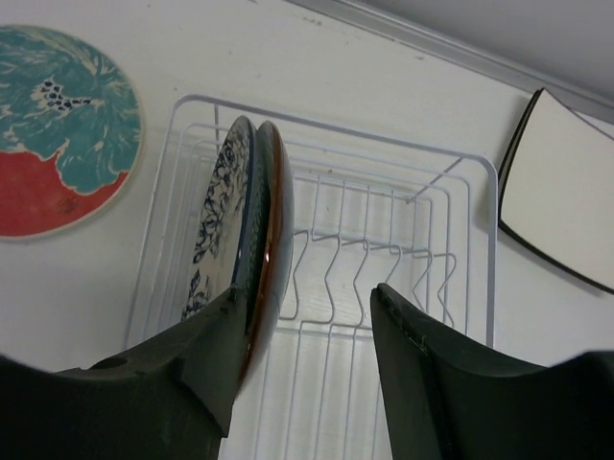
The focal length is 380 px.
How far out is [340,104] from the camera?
18.33 inches

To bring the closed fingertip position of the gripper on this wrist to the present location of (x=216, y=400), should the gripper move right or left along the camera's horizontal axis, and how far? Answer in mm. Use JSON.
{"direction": "left", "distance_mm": 24}

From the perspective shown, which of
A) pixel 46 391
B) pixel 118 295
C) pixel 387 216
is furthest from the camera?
pixel 387 216

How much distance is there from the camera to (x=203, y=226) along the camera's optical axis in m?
0.379

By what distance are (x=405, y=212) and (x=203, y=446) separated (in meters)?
0.402

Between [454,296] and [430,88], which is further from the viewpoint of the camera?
[430,88]

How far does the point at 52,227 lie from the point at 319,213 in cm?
26.4

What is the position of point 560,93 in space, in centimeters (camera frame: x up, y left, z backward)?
(21.2, -37.8, -56.6)

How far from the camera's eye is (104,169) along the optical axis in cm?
36.3

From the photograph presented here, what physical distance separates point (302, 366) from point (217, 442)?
30.7 centimetres

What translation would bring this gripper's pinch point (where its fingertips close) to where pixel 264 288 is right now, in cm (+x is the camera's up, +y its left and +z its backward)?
(-0.6, 2.2, -4.7)

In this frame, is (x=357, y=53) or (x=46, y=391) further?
(x=357, y=53)

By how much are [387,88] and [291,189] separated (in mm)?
327

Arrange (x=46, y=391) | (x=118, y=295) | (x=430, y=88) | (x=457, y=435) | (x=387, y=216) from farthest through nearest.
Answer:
(x=430, y=88) → (x=387, y=216) → (x=118, y=295) → (x=457, y=435) → (x=46, y=391)

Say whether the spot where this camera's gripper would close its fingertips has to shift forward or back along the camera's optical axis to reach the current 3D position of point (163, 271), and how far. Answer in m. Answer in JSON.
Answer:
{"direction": "forward", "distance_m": 0.237}

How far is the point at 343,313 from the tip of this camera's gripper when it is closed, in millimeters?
282

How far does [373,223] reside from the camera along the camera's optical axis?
0.448 meters

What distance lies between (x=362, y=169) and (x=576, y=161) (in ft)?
0.997

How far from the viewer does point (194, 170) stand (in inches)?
16.19

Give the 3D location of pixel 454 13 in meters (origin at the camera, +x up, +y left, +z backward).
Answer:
(0.300, -0.196, -0.512)

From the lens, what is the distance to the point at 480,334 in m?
0.451

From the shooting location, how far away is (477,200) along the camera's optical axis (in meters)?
0.485

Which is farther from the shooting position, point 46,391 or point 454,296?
point 454,296

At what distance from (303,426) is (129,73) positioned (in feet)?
1.399

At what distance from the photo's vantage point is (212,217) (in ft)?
1.201

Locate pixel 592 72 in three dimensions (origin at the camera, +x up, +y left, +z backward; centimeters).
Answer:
(24.0, -42.0, -55.8)

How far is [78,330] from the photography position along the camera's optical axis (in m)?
0.360
